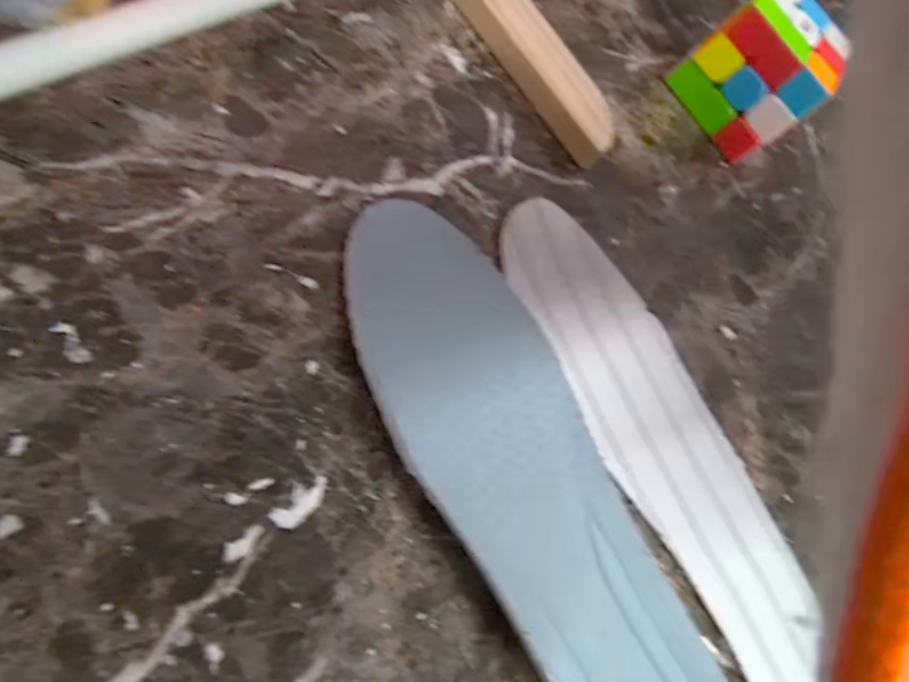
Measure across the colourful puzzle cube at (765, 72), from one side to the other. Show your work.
Actual span ≈ 5.6 cm
Edges: (725, 24), (803, 117)
Span in pixels = √((803 - 725)² + (117 - 24)²) = 121 px
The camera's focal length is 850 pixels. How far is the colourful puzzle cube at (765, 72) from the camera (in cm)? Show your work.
Distance from the camera = focal length · actual span / span in pixels = 850 · 5.6 / 121 = 39.3 cm
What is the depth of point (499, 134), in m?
0.36
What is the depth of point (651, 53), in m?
0.45
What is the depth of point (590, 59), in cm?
41.5
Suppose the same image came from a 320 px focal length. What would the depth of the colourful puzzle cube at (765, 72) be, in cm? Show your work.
Distance from the camera = focal length · actual span / span in pixels = 320 · 5.6 / 121 = 14.8 cm
